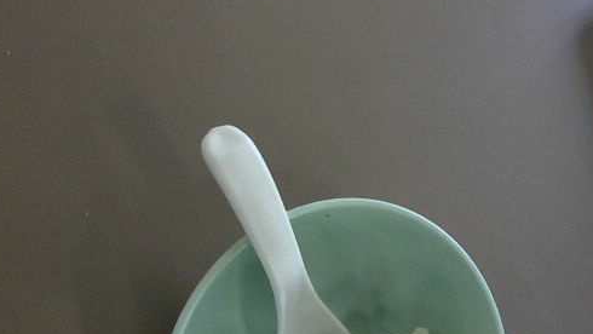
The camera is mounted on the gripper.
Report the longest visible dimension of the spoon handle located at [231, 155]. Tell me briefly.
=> My estimate is 0.067 meters.
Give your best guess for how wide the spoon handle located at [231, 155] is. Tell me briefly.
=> Close to 0.017 meters.
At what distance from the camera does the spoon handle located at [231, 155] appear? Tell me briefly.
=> It's 0.210 meters away.
